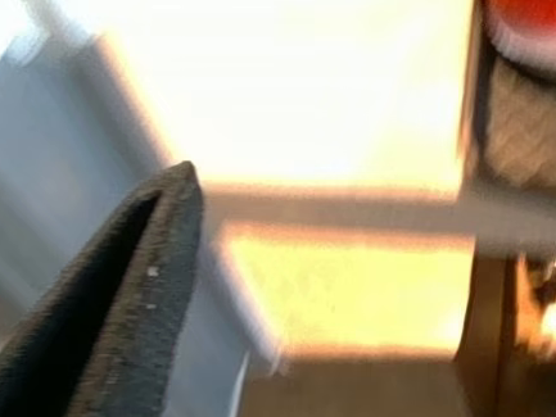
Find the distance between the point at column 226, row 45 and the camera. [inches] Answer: around 19.0 in
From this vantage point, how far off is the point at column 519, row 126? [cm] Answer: around 37.9 cm
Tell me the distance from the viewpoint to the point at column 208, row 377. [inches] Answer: around 15.7 in
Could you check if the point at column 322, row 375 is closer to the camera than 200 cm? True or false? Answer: true
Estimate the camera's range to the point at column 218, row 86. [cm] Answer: around 46.7 cm
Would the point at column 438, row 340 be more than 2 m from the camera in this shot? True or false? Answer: false
